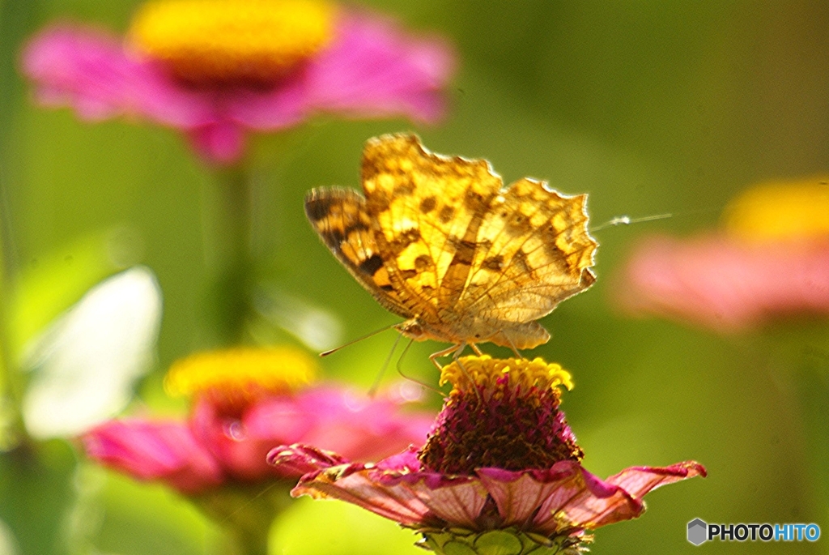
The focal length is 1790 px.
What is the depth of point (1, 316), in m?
0.308
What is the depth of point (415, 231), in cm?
26.9
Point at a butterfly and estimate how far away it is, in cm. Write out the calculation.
Location: (457, 245)
Edge pixels: (308, 196), (586, 288)
Size in the image = √((586 − 308)² + (288 − 196)²) = 293 px
Physical size ≈ 4.4 cm
Distance from the camera = focal length × physical size / size in the image = 1790 × 4.4 / 293 = 26.9 cm
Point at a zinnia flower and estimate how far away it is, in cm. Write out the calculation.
Location: (491, 468)
Edge pixels: (269, 458), (703, 471)
Size in the image = √((703 − 269)² + (471 − 458)²) = 434 px
Physical size ≈ 5.9 cm
Distance from the camera = focal length × physical size / size in the image = 1790 × 5.9 / 434 = 24.3 cm
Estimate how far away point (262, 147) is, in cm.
38.6
